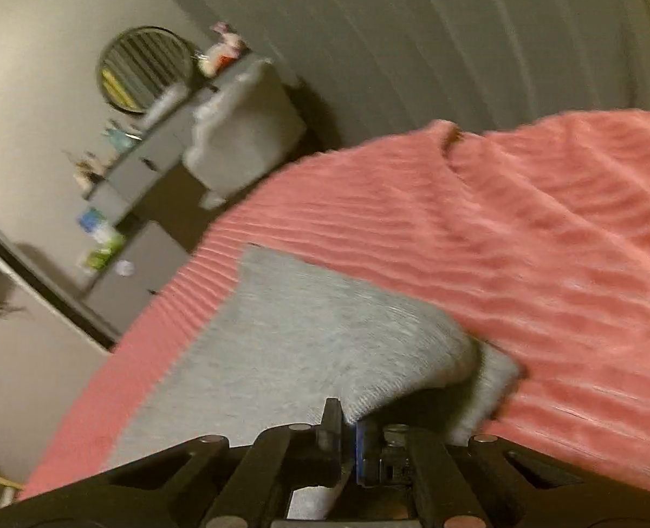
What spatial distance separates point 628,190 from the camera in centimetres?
20.7

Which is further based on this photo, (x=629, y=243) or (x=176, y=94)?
(x=176, y=94)

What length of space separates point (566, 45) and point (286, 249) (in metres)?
0.962

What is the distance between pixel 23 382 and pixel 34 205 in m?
0.963

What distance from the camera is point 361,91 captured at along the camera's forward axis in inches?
60.08

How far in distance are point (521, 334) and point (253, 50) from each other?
1.994 m

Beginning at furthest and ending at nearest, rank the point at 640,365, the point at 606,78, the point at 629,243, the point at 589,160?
the point at 606,78 → the point at 589,160 → the point at 629,243 → the point at 640,365

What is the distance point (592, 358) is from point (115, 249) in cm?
180.7

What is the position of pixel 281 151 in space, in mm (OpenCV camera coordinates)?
(-171, -443, 1545)

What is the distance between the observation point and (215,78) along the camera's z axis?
5.650ft

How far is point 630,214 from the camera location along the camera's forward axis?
0.197 metres

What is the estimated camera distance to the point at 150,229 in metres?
1.553

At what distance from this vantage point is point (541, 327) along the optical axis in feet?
0.632

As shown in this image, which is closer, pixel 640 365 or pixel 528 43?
pixel 640 365

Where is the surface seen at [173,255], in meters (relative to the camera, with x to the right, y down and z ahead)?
(-0.626, -0.046, 1.599)

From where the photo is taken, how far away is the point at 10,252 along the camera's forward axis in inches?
58.29

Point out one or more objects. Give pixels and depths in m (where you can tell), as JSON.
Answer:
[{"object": "pants", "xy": [287, 335]}, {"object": "dresser", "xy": [141, 189], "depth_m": 1.547}, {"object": "bedspread", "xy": [611, 270], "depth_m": 0.180}]

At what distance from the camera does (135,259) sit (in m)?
1.529
